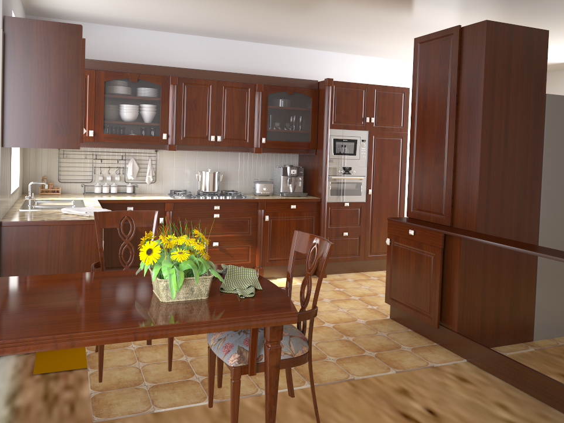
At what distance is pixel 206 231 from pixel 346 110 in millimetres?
1900

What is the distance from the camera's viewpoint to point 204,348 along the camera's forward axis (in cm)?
340

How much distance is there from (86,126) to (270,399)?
343 cm

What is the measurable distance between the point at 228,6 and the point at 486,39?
6.58 feet

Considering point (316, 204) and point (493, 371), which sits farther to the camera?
point (316, 204)

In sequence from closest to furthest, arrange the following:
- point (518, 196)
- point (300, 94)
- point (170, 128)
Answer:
point (518, 196), point (170, 128), point (300, 94)

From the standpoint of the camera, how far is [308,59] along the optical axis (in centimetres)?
570

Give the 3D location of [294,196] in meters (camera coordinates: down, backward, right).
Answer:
(-0.16, -5.35, 0.13)

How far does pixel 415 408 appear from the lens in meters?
2.75

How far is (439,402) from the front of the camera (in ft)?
9.26

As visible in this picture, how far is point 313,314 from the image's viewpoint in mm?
2025

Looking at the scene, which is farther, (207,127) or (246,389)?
(207,127)

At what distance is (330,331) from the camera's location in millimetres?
3794

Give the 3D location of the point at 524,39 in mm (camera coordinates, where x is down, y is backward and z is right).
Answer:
(-1159, -3403, 1639)

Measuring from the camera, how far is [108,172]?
503 centimetres

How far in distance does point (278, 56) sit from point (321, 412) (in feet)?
13.0

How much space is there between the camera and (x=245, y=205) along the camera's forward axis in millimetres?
5010

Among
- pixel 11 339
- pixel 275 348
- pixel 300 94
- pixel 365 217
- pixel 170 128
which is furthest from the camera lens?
pixel 365 217

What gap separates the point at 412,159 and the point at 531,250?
1.37 meters

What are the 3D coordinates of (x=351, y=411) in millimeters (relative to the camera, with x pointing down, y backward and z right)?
(1002, -2697, 348)

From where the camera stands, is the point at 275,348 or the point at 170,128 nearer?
the point at 275,348

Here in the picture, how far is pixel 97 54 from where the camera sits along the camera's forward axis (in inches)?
191

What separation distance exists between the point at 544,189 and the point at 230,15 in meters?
2.85
